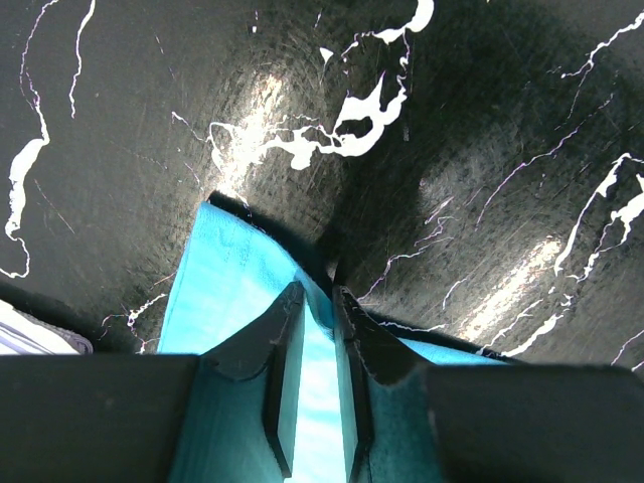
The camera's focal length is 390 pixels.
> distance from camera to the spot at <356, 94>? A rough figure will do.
120 millimetres
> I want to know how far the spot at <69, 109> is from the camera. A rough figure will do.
131 millimetres
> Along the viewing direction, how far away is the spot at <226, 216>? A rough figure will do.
139 millimetres
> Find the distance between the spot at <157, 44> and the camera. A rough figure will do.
119 millimetres
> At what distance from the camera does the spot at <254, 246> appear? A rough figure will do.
143 millimetres
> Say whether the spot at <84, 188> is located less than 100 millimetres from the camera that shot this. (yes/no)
no
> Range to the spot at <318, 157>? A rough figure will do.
129 millimetres
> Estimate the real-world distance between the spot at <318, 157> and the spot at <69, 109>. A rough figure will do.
86 millimetres
